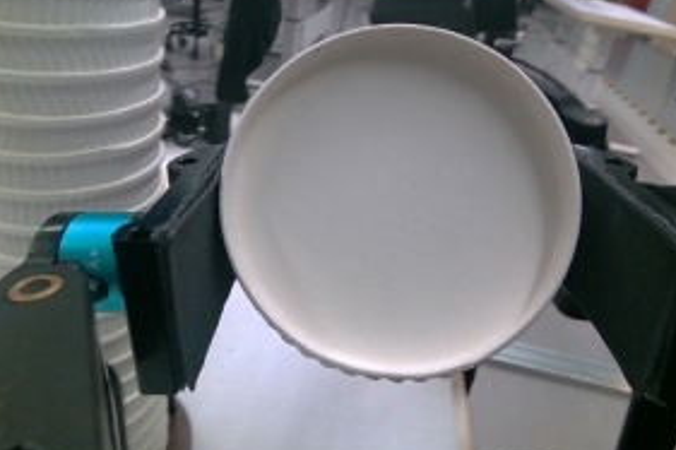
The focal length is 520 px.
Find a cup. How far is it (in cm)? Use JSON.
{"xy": [398, 205], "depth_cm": 9.7}
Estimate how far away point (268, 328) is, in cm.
42.7
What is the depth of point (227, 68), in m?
2.259
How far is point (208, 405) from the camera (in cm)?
35.3
